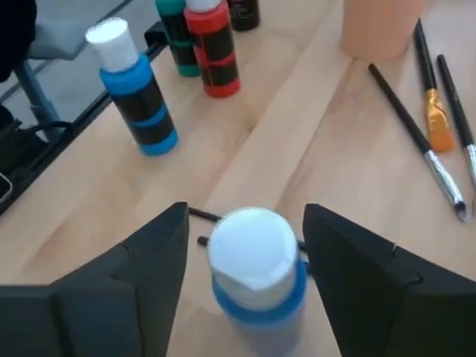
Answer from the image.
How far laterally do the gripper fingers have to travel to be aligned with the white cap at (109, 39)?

7.7 cm to the left

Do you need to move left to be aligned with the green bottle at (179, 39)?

Yes

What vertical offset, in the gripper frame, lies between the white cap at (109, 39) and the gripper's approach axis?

6.8 cm up

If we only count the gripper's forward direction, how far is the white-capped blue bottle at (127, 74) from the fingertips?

12.1 cm

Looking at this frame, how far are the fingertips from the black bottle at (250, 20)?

29.7 cm

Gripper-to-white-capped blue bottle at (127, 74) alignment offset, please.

7.1 cm to the left / 4.7 cm up

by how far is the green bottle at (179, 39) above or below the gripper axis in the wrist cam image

7.3 cm up

